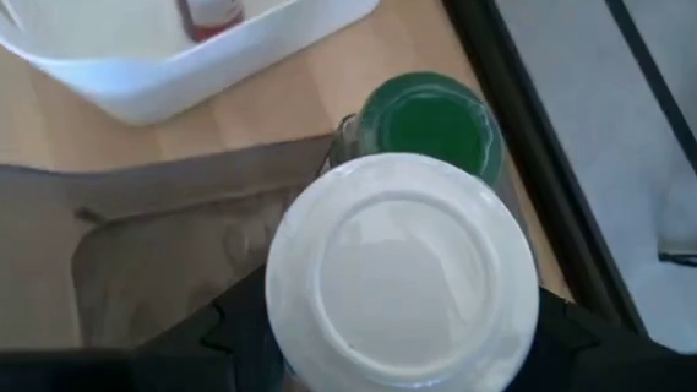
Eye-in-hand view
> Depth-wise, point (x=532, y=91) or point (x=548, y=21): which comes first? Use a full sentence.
Of point (x=532, y=91) and point (x=548, y=21), the lower depth value goes to point (x=532, y=91).
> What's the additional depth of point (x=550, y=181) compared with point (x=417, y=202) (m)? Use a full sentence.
The depth offset of point (x=550, y=181) relative to point (x=417, y=202) is 0.167 metres.
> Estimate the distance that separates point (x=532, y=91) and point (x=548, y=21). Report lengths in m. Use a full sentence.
The real-world distance between point (x=532, y=91) and point (x=548, y=21) is approximately 1.311 metres.
